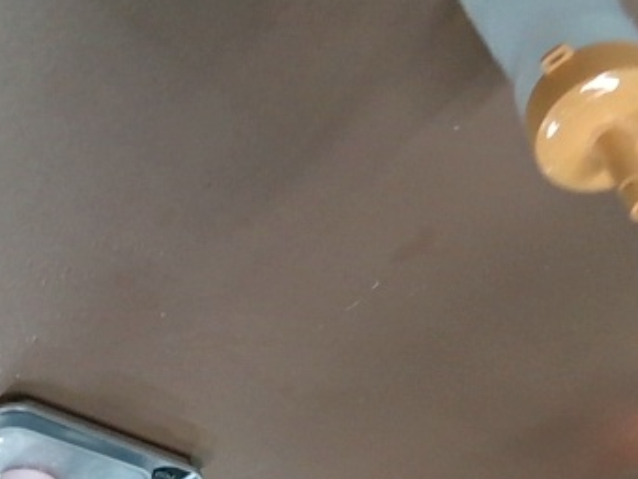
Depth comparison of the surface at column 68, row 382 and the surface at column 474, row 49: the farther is the surface at column 68, row 382.
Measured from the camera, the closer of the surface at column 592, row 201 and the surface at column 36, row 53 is the surface at column 36, row 53.
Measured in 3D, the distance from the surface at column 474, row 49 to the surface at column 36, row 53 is 24 cm.
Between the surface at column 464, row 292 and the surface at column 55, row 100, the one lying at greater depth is the surface at column 464, row 292.
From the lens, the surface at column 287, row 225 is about 50 cm away.
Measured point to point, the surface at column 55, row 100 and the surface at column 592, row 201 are 35 cm apart.
